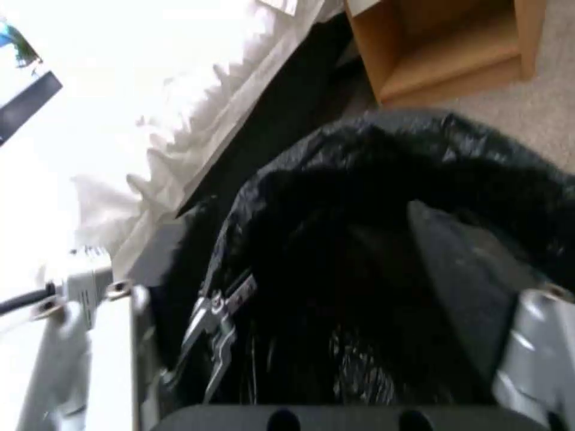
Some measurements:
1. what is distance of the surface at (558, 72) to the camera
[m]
0.667 metres
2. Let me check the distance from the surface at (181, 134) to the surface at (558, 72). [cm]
84.6 centimetres
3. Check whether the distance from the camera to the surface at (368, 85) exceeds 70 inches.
no
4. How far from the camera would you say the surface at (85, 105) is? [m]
0.474 metres
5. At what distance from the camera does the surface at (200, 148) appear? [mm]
612 millimetres
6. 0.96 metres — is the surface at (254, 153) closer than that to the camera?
yes
